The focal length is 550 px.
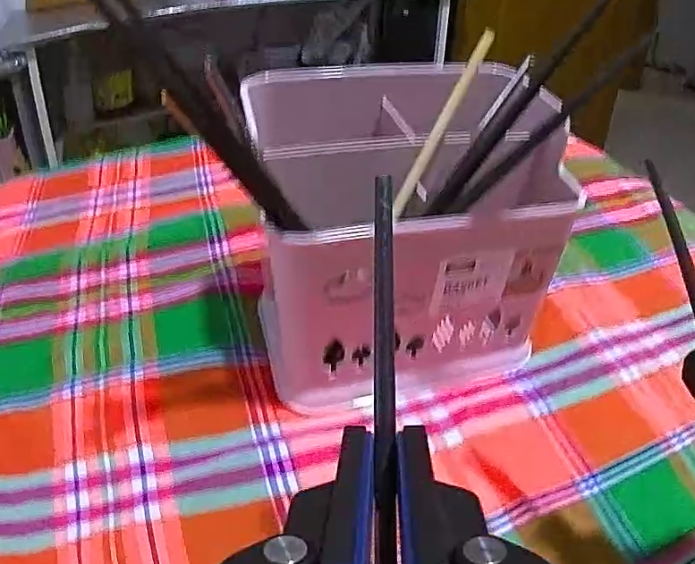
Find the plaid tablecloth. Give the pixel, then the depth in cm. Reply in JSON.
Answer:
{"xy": [38, 408], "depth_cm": 26.2}

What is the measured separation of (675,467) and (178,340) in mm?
283

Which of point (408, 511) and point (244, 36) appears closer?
point (408, 511)

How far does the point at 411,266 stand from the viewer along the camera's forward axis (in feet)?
0.76

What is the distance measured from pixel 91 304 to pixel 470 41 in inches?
56.98

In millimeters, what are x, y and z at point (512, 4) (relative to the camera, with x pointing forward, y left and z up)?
(1448, -478, 838)

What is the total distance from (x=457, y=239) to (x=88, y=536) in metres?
0.21

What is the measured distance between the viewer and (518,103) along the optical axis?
0.20m

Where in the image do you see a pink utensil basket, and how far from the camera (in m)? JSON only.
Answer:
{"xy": [413, 291], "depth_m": 0.242}

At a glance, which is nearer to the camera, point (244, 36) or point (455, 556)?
point (455, 556)

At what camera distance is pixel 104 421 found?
25.8 cm

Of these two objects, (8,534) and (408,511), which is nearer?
(408,511)

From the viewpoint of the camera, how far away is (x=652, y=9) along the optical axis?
2.73m

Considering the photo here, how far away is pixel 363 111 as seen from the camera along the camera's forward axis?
0.903 feet

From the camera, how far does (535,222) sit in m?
0.23

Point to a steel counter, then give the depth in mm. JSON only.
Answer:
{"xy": [234, 5], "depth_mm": 1066}

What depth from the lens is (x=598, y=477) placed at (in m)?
0.24

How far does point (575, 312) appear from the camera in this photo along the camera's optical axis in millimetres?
333

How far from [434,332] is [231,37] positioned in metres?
1.44

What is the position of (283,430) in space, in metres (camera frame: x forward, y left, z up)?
(0.263, 0.032, -0.073)
